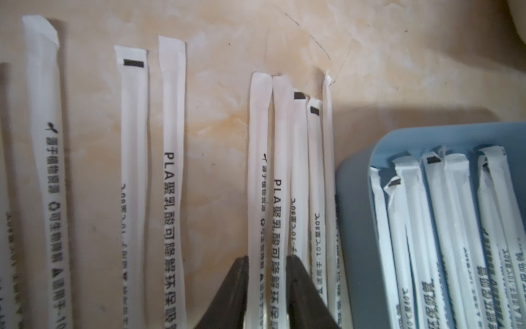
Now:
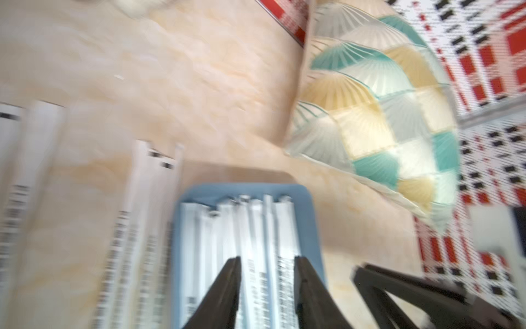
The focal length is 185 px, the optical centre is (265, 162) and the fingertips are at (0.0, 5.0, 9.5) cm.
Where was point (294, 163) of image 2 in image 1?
[490, 89]
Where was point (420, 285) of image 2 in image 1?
out of view
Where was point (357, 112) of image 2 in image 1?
out of view
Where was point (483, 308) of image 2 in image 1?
out of view
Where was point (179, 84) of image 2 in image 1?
out of view
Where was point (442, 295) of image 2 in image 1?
out of view
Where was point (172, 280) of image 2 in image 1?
[350, 277]
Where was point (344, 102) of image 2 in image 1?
out of view
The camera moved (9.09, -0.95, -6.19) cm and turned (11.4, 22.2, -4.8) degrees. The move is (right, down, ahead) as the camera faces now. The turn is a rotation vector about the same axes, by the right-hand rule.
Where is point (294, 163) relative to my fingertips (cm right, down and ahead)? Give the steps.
Match in image 1: (490, 89)
Lens distortion: small
Without the rotation = (490, 89) rotated by (-11.4, -22.2, 4.8) degrees = (362, 154)
Parallax in x = 362 - 294 = 68 px
Pixels from centre = 362 - 265 = 97 px
Depth = (focal length * move right - pixels from centre * move ahead) / parallax = (185 * 9.09 - 97 * (-6.19)) / 68 = (1681.65 - (-600.43)) / 68 = 2282.08 / 68 = 33.6 cm
Right of the camera ~ 5.1 cm
Down from the camera ~ 0.1 cm
From the fingertips = (right, down, depth) - fingertips = (5.1, 0.1, 33.6) - (0.0, 5.0, 9.5) = (5.1, -4.9, 24.1) cm
Is that point where the fingertips would close? no
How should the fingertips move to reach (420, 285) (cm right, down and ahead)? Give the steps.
Match in image 1: out of view, so can't triangulate
Depth ~ 16.4 cm
Right of the camera ~ 13.7 cm
Down from the camera ~ 10.2 cm
From the fingertips = (right, down, depth) - fingertips = (13.7, 10.2, 16.4) - (0.0, 5.0, 9.5) = (13.7, 5.2, 6.9) cm
Is that point where the fingertips would close? no
